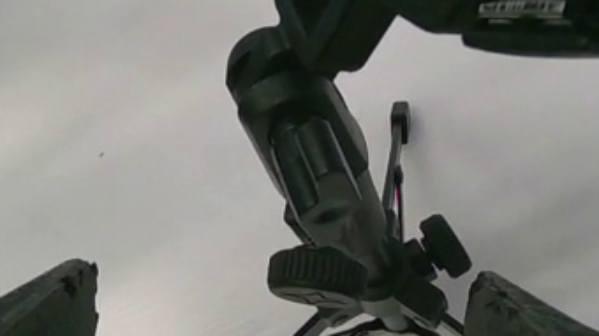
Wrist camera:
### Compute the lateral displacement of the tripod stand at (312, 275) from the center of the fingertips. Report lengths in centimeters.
right: 0.8

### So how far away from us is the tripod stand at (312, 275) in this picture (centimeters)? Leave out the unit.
14.3

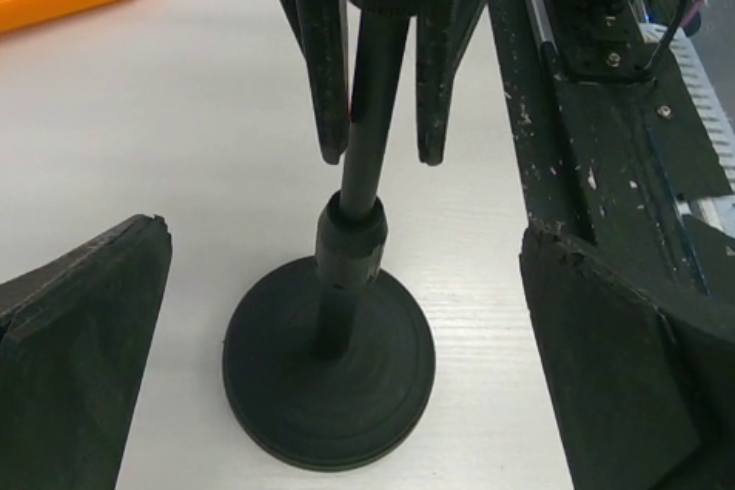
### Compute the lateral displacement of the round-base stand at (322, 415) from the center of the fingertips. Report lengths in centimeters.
left: 1.3

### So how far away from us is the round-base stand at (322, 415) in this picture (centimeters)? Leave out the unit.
28.9

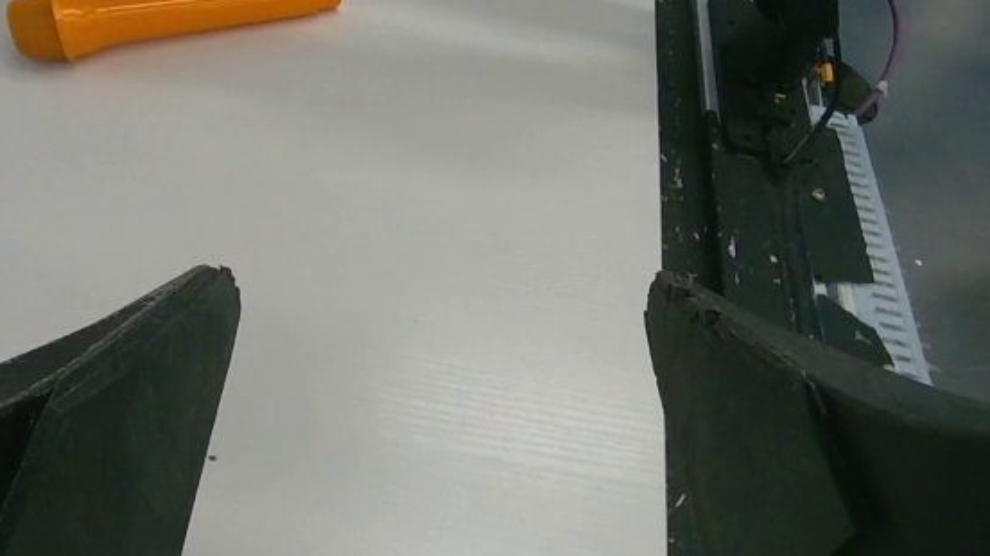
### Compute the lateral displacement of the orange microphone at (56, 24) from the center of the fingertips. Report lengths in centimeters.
left: 26.1

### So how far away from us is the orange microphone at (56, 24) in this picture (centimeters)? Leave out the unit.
46.6

